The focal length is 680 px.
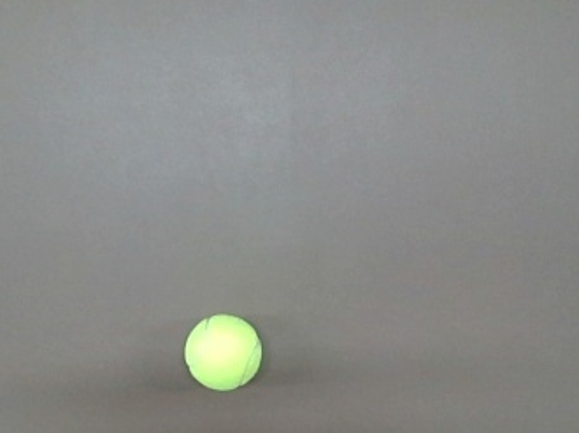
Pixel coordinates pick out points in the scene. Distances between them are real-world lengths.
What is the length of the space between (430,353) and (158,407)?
0.242m

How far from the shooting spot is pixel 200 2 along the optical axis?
0.566 meters

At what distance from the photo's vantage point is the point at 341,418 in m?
0.586

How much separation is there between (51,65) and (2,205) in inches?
4.94

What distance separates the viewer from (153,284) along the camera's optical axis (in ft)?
1.899

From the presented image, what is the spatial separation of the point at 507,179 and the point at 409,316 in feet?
0.469

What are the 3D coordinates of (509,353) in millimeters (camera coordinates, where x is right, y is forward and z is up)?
(192, 597, -120)

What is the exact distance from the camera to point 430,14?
0.576 meters

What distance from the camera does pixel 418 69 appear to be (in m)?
0.579

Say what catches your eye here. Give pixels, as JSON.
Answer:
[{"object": "tennis ball", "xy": [223, 353]}]

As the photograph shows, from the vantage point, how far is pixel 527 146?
59.0cm

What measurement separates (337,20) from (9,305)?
0.368 m

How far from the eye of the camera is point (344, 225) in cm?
58.6

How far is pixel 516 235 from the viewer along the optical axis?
1.949ft

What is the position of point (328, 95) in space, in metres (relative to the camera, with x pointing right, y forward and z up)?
(0.032, 0.577, 0.100)
